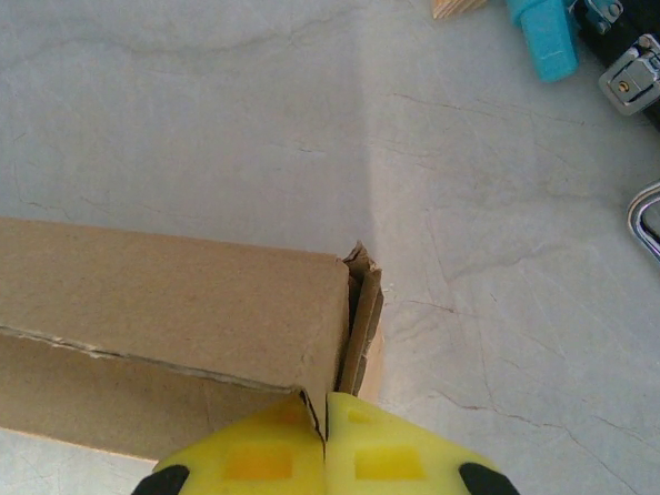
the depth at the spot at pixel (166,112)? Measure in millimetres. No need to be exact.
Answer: 282mm
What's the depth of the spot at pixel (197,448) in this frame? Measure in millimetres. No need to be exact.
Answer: 68mm
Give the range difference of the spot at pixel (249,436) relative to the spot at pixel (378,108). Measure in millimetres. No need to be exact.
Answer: -186mm
